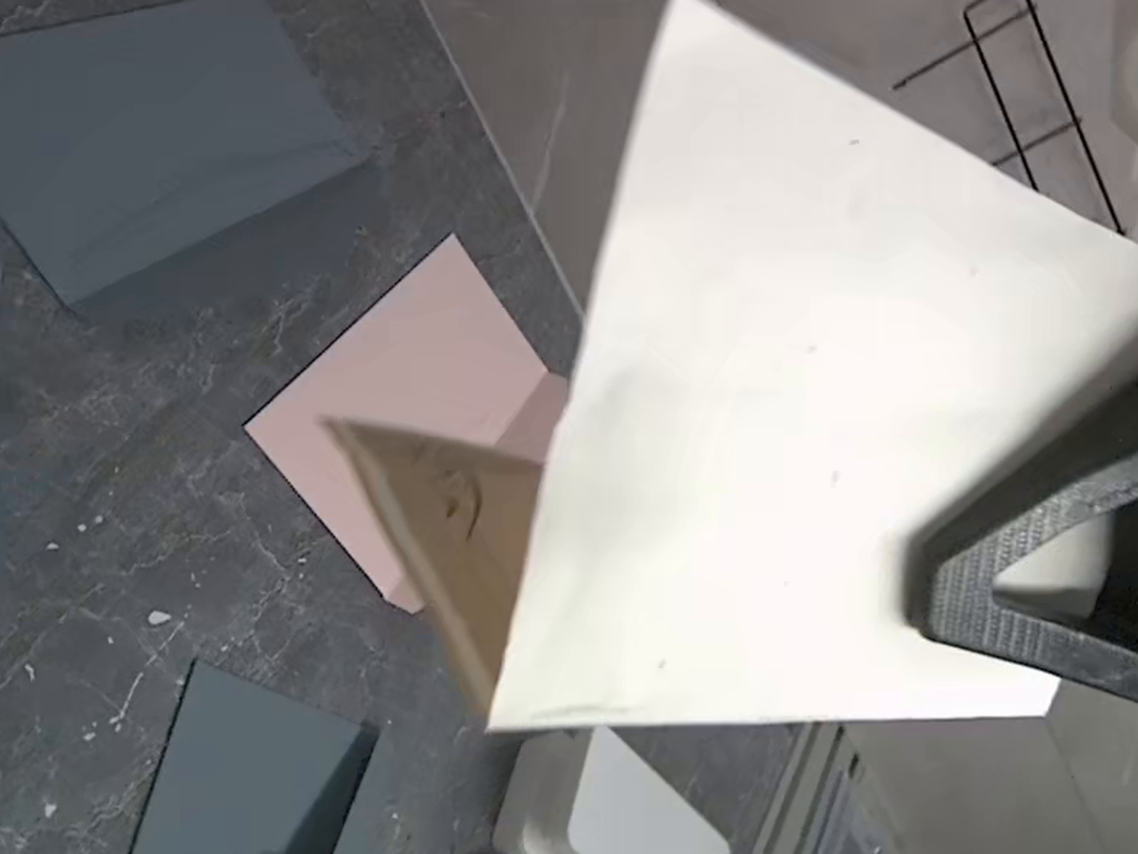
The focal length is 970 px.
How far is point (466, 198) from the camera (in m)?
0.682
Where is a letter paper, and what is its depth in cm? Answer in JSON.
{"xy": [806, 430], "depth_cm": 13.8}
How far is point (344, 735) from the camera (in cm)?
46.6
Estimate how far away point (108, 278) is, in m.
0.445
